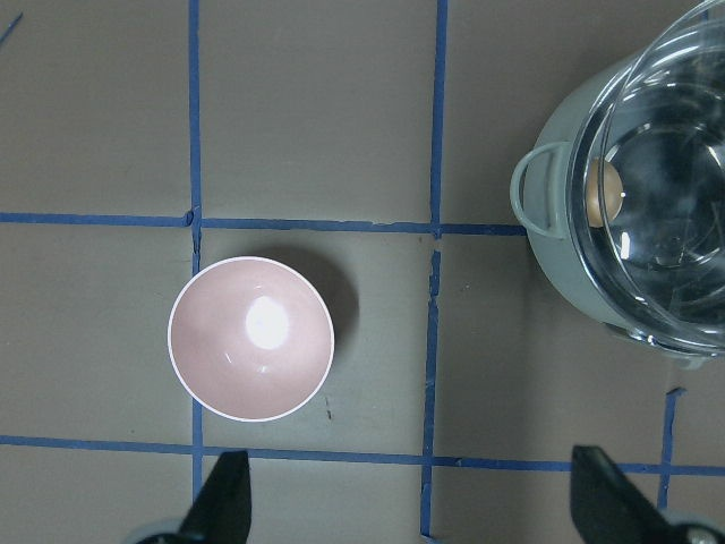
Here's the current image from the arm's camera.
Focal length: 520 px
What's the range from the camera to pixel [316, 443]? -> I'd say 54.3cm.
what's the real distance pixel [655, 519] to pixel [393, 207] -> 42.3cm
Length of the straight line joining pixel [20, 101] and pixel [434, 377]? -> Around 50.0cm.
How far does pixel [655, 519] lie from the point of view of this shot? -> Somewhere near 11.1cm.
Guess how far pixel [393, 207] is from the lens. -> It's 51.6cm away.
How far off is pixel [20, 101] from whoever took this picture? -> I'd estimate 52.3cm.
